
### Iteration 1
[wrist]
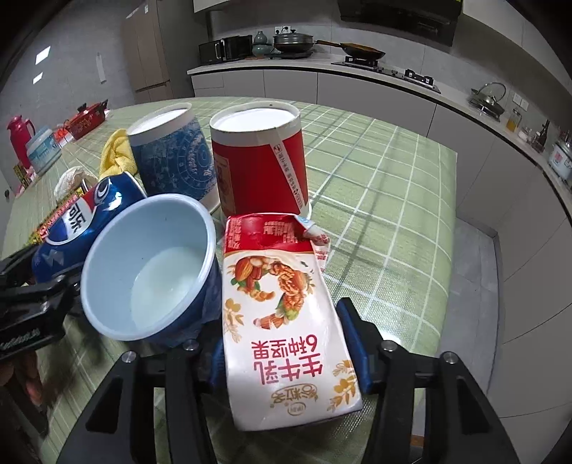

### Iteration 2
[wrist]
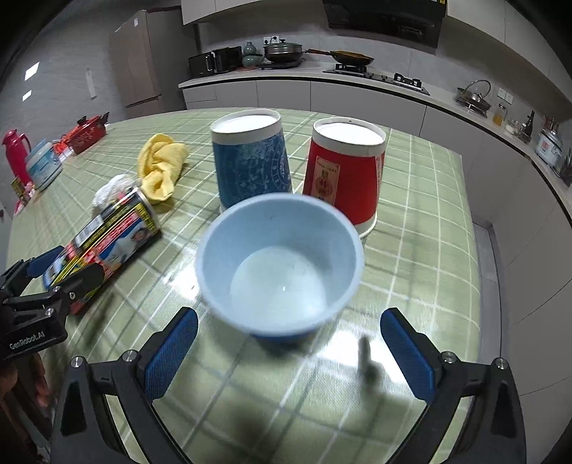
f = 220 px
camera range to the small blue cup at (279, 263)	146 millimetres
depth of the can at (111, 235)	137 millimetres
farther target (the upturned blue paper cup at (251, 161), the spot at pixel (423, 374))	The upturned blue paper cup at (251, 161)
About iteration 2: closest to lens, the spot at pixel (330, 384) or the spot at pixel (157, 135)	The spot at pixel (330, 384)
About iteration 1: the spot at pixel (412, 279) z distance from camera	128 millimetres
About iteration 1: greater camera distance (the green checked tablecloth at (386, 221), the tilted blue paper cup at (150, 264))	The green checked tablecloth
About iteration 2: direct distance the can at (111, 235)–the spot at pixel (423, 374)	217 millimetres
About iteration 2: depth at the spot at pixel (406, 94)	933 millimetres
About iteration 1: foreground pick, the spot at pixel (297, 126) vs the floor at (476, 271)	The spot at pixel (297, 126)
